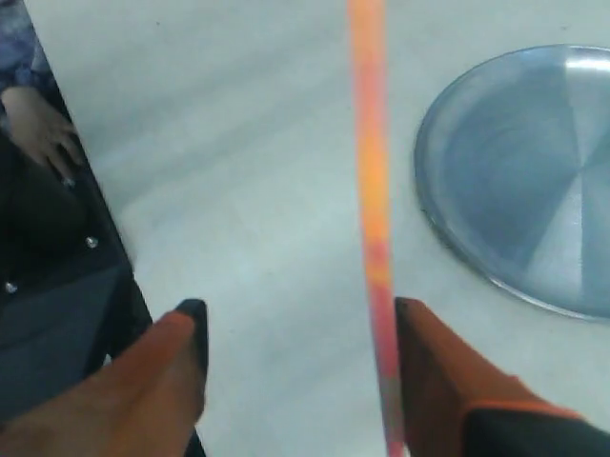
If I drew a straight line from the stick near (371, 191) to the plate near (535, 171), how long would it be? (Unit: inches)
5.4 inches

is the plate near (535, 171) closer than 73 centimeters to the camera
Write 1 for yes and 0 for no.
1

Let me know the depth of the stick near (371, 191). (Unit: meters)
0.416 meters

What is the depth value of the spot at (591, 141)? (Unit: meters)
0.406 meters

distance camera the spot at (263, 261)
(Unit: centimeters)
39.5 centimeters

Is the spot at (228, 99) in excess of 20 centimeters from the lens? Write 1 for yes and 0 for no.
1

